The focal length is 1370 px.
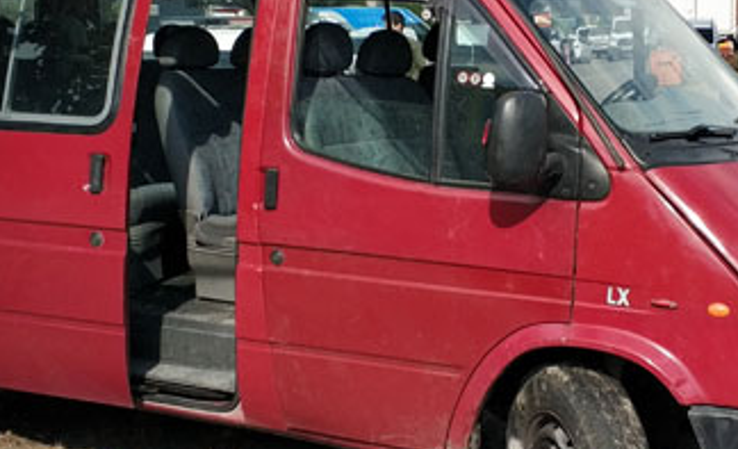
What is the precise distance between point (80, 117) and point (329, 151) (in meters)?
1.12

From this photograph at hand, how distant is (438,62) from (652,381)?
1309 mm

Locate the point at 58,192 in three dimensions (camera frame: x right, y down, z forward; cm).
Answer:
(-121, -12, 541)

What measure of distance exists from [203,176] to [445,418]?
5.67ft

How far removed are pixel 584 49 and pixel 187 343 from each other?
6.51 feet

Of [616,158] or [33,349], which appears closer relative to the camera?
[616,158]

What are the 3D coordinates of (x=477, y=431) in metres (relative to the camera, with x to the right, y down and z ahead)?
(0.37, 0.71, 4.69)

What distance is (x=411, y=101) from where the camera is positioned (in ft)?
15.8

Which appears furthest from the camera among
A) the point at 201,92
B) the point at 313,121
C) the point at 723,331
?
the point at 201,92

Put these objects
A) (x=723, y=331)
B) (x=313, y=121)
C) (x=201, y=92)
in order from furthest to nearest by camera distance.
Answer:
(x=201, y=92) → (x=313, y=121) → (x=723, y=331)

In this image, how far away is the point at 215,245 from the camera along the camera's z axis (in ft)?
18.7

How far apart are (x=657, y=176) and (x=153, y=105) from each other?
98.7 inches

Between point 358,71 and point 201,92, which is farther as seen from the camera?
point 201,92

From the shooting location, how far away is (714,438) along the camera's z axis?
4111mm

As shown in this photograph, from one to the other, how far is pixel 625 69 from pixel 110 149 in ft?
6.49

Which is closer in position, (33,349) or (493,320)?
(493,320)

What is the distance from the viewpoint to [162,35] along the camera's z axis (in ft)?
20.1

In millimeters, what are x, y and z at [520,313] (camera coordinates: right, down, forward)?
(491, 288, 4430)

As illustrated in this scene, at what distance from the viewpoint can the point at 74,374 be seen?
5.53 m

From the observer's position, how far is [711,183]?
4291 mm

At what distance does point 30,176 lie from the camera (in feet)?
18.0

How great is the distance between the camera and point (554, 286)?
4362 millimetres

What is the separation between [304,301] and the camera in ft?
16.1
